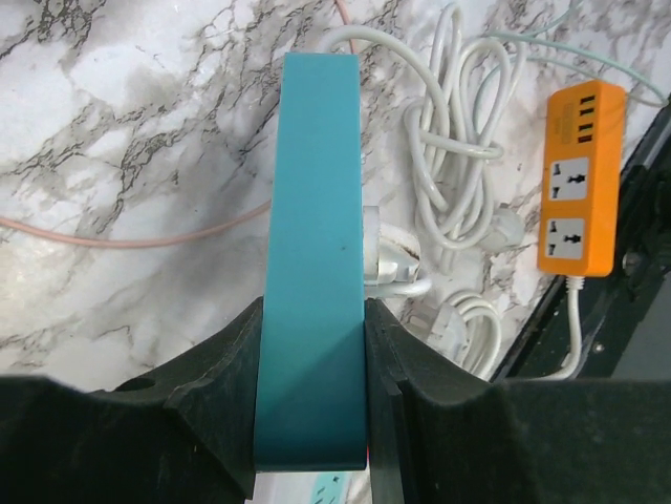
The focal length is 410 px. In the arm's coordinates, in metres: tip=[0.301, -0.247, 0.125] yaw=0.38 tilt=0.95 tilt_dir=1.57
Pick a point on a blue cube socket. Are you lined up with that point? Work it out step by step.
Blue cube socket: at (310, 393)
Spot straight below the gripper: (320, 308)
Error right in the picture ~ -0.017 m
Error up in the picture ~ -0.018 m
Picture right, in the arm's axes = (cos(yaw), sin(yaw)) = (cos(0.38), sin(0.38)) = (0.929, 0.371)
Picture up, in the arm's axes = (-sin(yaw), cos(yaw)) = (-0.371, 0.929)
Move = error right * picture right + error up * picture up = -0.017 * (0.929, 0.371) + (-0.018) * (-0.371, 0.929) = (-0.009, -0.023) m
New position = tip + move = (0.301, -0.247) + (-0.009, -0.023) = (0.292, -0.270) m
Distance to move = sqrt((-0.009)**2 + (-0.023)**2) = 0.025 m
Lined up (within 0.02 m)? 0.025 >= 0.02, so no
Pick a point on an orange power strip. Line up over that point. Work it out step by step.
Orange power strip: at (585, 112)
Spot straight below the gripper: (320, 308)
Error right in the picture ~ 0.270 m
Error up in the picture ~ 0.132 m
Picture right, in the arm's axes = (cos(yaw), sin(yaw)) = (cos(0.38), sin(0.38)) = (0.929, 0.371)
Picture up, in the arm's axes = (-sin(yaw), cos(yaw)) = (-0.371, 0.929)
Move = error right * picture right + error up * picture up = 0.270 * (0.929, 0.371) + 0.132 * (-0.371, 0.929) = (0.202, 0.223) m
New position = tip + move = (0.301, -0.247) + (0.202, 0.223) = (0.503, -0.024) m
Distance to move = sqrt(0.202**2 + 0.223**2) = 0.301 m
Lined up before the move (within 0.02 m)? 0.301 >= 0.02, so no
